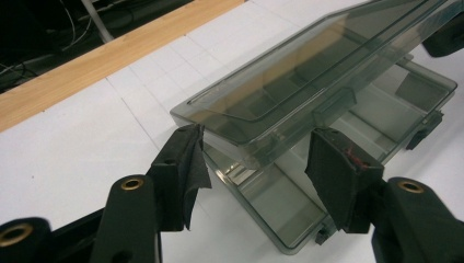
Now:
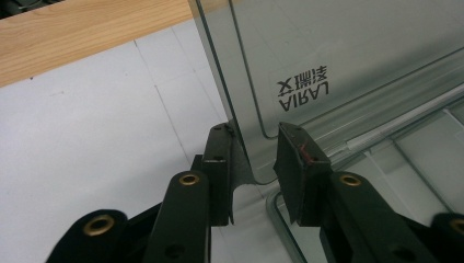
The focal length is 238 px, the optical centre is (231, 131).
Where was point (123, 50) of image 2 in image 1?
[99, 84]
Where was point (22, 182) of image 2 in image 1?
[46, 165]
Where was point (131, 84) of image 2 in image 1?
[107, 101]
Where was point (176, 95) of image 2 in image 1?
[135, 100]
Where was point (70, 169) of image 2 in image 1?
[74, 152]
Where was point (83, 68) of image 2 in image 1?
[76, 99]
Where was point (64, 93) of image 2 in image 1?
[65, 114]
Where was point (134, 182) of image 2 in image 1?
[114, 149]
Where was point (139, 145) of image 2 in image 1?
[115, 130]
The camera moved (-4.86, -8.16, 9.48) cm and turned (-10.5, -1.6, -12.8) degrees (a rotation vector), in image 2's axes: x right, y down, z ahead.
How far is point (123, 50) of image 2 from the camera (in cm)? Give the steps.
Match in image 1: (99, 84)
Lens distortion: small
Corrected for the turn = (99, 84) rotated by (10.5, 1.6, 12.8) degrees = (118, 8)
Disparity in y = 8 - 50 = -42 px
Pixels from centre = 8 - 131 = -123 px
Depth = (focal length * move down - pixels from centre * move ahead) / disparity = (238 * (-8.16) - (-123) * 9.48) / (-42) = (-1942.08 - (-1166.04)) / (-42) = -776.04 / (-42) = 18.5 cm
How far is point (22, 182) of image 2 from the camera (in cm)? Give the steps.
Match in image 1: (46, 165)
Lens distortion: small
Corrected for the turn = (46, 165) rotated by (10.5, 1.6, 12.8) degrees = (57, 81)
Disparity in y = 81 - 182 = -101 px
Pixels from centre = 81 - 131 = -50 px
Depth = (focal length * move down - pixels from centre * move ahead) / disparity = (238 * (-8.16) - (-50) * 9.48) / (-101) = (-1942.08 - (-474)) / (-101) = -1468.08 / (-101) = 14.5 cm
